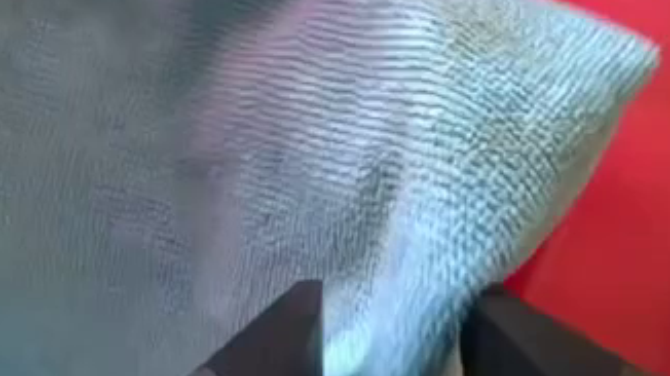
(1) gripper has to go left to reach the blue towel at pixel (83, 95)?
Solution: Yes
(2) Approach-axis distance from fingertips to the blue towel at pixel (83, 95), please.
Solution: About 5.7 cm
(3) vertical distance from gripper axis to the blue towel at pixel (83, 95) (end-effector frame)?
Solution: Up: 2.3 cm
